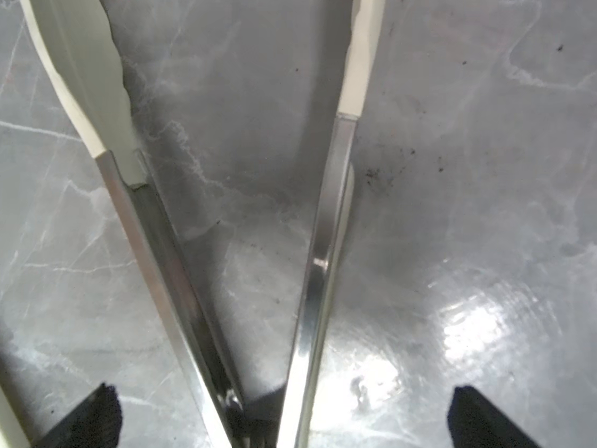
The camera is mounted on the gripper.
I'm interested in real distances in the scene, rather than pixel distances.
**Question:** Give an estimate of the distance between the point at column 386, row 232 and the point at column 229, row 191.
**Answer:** approx 5.9cm

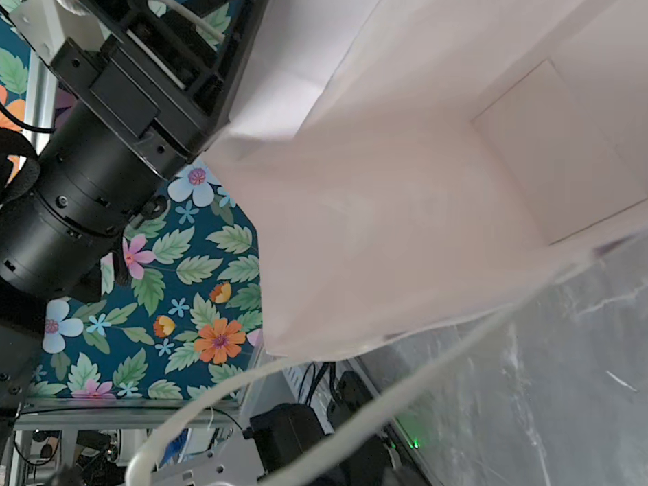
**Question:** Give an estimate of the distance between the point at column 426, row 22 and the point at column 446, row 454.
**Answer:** approx 36.9cm

